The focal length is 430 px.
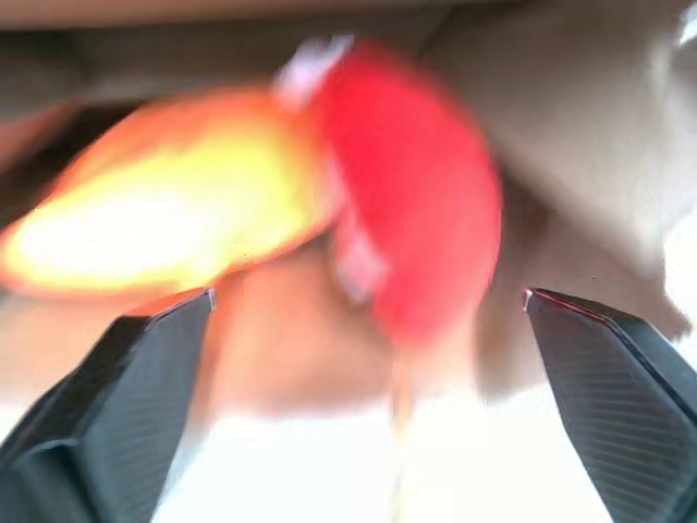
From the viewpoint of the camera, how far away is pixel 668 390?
6.3cm

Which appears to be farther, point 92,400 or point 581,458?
point 581,458

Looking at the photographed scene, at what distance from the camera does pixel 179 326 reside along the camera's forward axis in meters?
0.085

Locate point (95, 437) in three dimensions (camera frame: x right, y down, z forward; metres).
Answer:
(-0.035, 0.025, 0.060)

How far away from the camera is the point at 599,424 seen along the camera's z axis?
0.262 ft

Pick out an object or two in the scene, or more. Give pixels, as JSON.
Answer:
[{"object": "orange toy", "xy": [164, 234]}, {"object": "red toy", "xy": [410, 185]}]

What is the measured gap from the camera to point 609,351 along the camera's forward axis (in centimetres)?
7.3

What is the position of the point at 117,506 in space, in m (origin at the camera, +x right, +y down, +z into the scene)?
(-0.034, 0.037, 0.065)

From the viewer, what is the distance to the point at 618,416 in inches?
2.94

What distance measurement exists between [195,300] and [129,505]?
0.042m

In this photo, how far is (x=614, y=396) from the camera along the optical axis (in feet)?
0.247

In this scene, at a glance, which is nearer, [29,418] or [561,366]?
[29,418]

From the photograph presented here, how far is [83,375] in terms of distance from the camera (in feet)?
0.217

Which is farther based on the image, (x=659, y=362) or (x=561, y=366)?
(x=561, y=366)

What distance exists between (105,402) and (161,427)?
18mm

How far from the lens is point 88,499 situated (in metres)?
0.062
